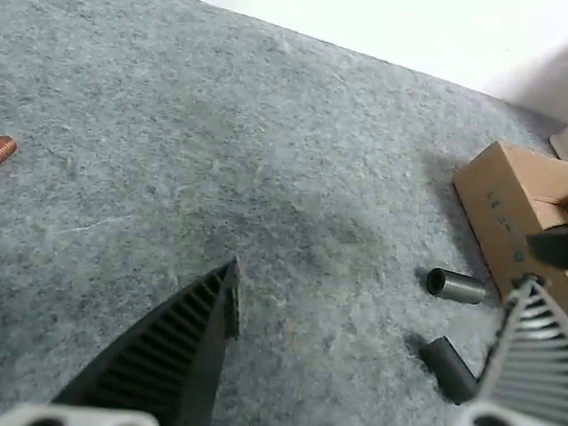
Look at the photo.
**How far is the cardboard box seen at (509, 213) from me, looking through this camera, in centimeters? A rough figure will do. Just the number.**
35

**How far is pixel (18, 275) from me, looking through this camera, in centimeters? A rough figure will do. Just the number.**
20

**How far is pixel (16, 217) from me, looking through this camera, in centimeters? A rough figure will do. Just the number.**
22

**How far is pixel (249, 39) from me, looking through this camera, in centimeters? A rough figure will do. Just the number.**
39

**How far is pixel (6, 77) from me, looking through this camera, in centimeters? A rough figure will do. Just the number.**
26

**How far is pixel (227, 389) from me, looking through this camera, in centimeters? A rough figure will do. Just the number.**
22

